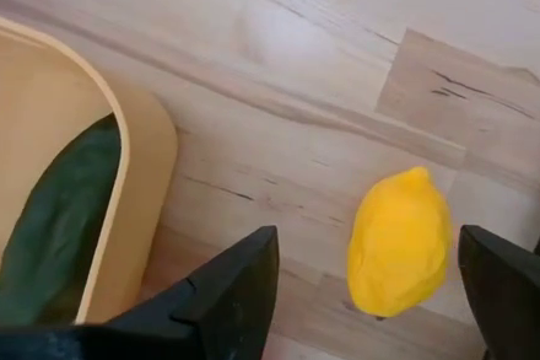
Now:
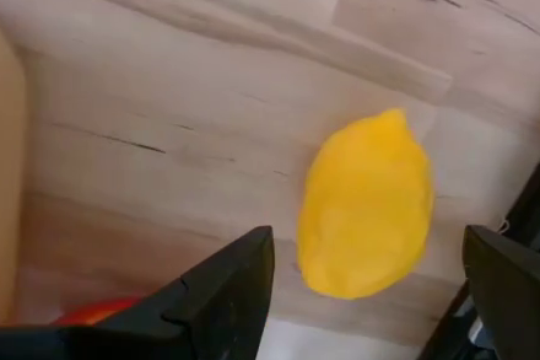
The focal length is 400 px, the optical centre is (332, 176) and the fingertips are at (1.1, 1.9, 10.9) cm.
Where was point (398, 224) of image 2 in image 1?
[425, 248]
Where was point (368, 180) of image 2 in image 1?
[400, 211]
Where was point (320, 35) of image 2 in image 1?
[367, 118]
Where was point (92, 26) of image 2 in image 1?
[222, 115]
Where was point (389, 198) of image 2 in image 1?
[416, 226]
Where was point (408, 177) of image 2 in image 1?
[430, 211]
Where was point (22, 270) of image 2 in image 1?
[142, 290]
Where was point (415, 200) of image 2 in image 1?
[437, 230]
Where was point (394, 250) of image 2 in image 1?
[420, 271]
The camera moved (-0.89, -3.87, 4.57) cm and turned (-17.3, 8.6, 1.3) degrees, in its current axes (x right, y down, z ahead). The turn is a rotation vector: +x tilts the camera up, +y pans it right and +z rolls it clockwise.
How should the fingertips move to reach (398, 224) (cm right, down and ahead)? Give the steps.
Match in image 1: (425, 248)
Lens distortion: small
With the camera's turn undone = (425, 248) rotated by (17.3, -8.6, -1.3) degrees = (363, 124)
Parallax in y = 124 - 224 = -100 px
Pixels from centre = 124 - 176 = -52 px
Depth = (focal length * move down - pixels from centre * move ahead) / parallax = (400 * (-3.87) - (-52) * 4.57) / (-100) = (-1548 - (-237.64)) / (-100) = -1310.36 / (-100) = 13.1 cm
Right of the camera = (x - centre x) * depth / focal length = (398 - 332) * 13.1 / 400 = 2.2 cm
Down from the camera = (y - centre y) * depth / focal length = (224 - 176) * 13.1 / 400 = 1.6 cm
Offset = (right, down, depth) - fingertips = (2.2, 1.6, 13.1) - (1.1, 1.9, 10.9) = (1.1, -0.3, 2.2) cm
Is that point where the fingertips would close? no
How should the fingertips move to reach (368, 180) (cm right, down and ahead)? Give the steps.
Match in image 1: (400, 211)
Lens distortion: small
With the camera's turn undone = (400, 211) rotated by (17.3, -8.6, -1.3) degrees = (339, 88)
Parallax in y = 88 - 180 = -92 px
Pixels from centre = 88 - 176 = -88 px
Depth = (focal length * move down - pixels from centre * move ahead) / parallax = (400 * (-3.87) - (-88) * 4.57) / (-92) = (-1548 - (-402.16)) / (-92) = -1145.84 / (-92) = 12.5 cm
Right of the camera = (x - centre x) * depth / focal length = (368 - 332) * 12.5 / 400 = 1.1 cm
Down from the camera = (y - centre y) * depth / focal length = (180 - 176) * 12.5 / 400 = 0.1 cm
Offset = (right, down, depth) - fingertips = (1.1, 0.1, 12.5) - (1.1, 1.9, 10.9) = (0.0, -1.8, 1.6) cm
Is that point where the fingertips would close? no
